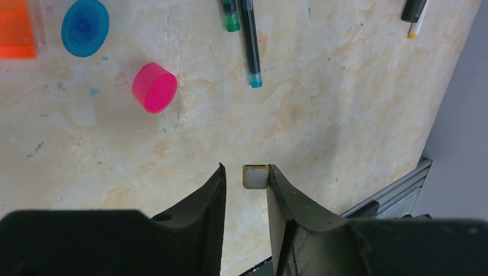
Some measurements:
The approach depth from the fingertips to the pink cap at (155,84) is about 3 cm.
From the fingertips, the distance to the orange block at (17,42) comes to 13 cm.
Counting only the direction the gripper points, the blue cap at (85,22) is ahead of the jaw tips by 3 cm.
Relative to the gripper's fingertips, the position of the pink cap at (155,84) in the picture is higher.
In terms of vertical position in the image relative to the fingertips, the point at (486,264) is further down.
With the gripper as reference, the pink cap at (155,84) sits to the left.
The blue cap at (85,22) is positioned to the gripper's left.
